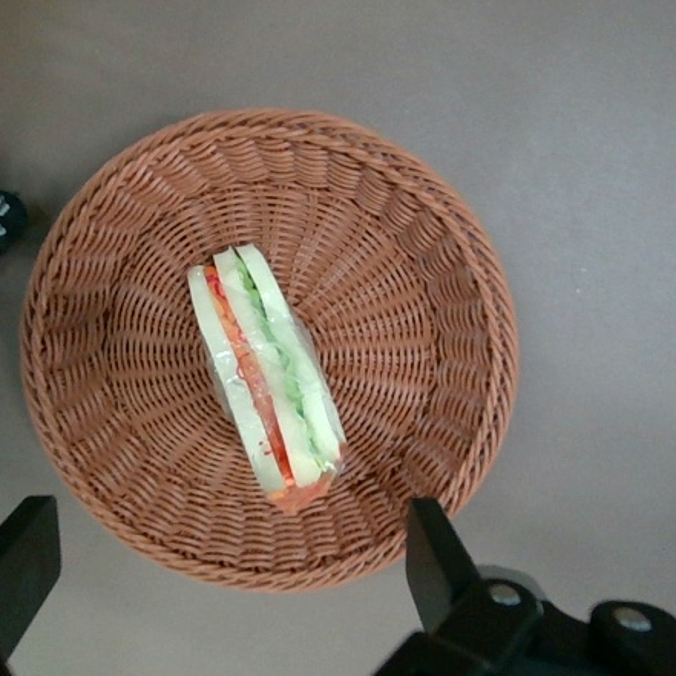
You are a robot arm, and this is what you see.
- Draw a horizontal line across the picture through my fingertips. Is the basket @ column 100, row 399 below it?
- No.
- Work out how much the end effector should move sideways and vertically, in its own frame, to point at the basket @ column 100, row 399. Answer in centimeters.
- Left by 10.8 cm and down by 4.2 cm.
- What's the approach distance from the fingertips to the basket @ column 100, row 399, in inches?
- 9.1 in.
